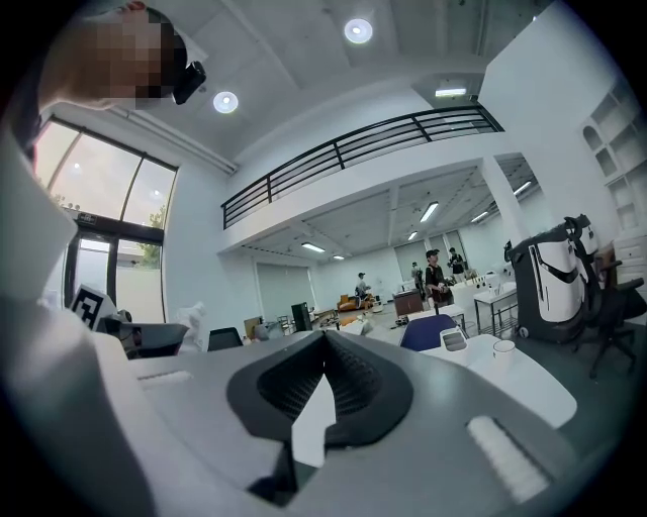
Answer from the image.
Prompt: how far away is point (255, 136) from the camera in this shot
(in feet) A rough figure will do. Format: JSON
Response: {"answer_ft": 10}

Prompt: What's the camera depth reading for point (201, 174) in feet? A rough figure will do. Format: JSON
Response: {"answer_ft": 10}

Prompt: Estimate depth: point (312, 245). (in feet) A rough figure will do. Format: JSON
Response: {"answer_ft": 13}

